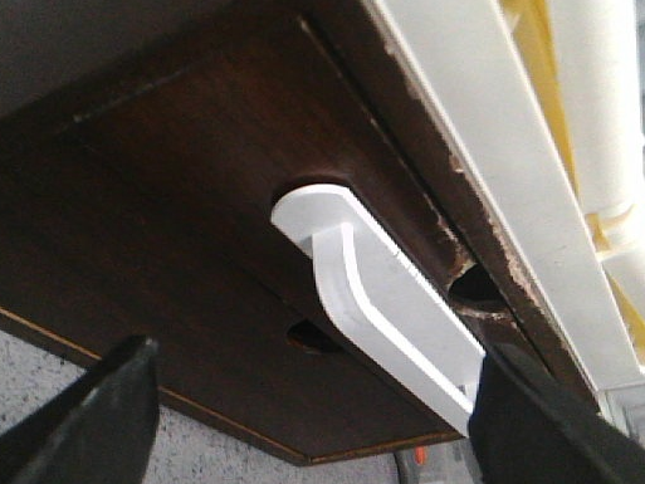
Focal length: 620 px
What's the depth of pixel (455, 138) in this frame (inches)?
7.6
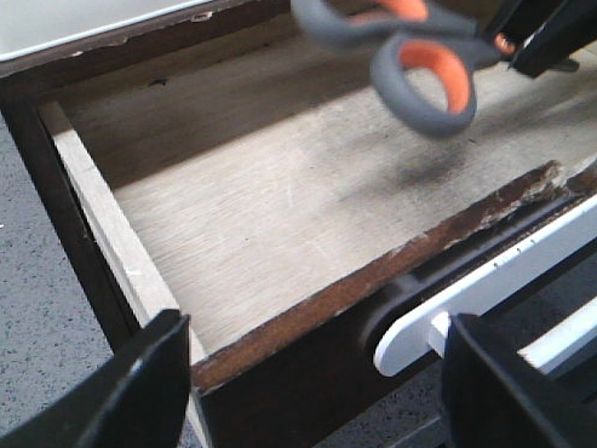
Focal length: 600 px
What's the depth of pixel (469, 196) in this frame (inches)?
11.7
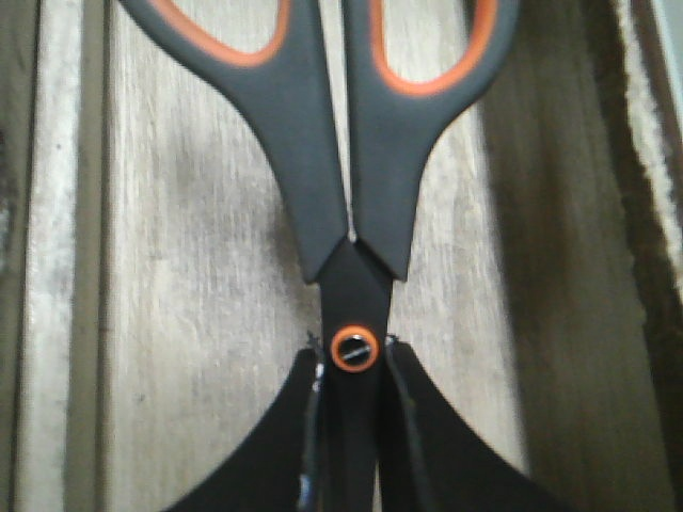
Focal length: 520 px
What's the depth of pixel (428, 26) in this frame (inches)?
8.4
